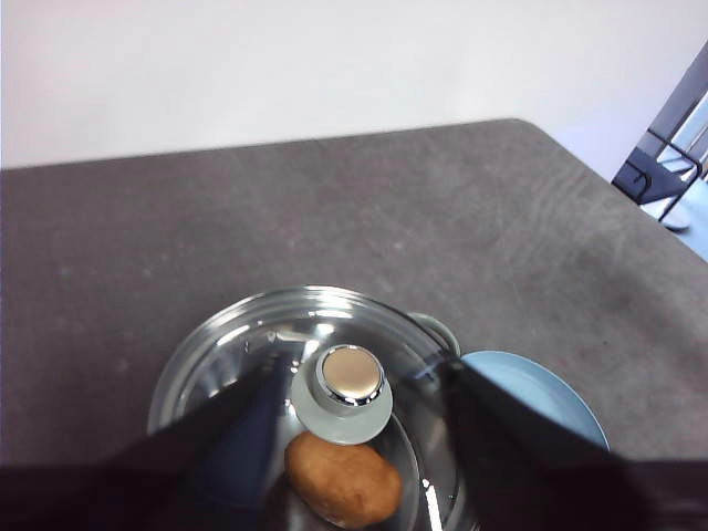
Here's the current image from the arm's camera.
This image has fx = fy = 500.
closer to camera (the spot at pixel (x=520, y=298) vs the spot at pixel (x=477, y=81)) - The spot at pixel (x=520, y=298)
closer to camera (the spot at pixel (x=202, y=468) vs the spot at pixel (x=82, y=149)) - The spot at pixel (x=202, y=468)
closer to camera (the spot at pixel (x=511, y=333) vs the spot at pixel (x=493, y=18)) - The spot at pixel (x=511, y=333)
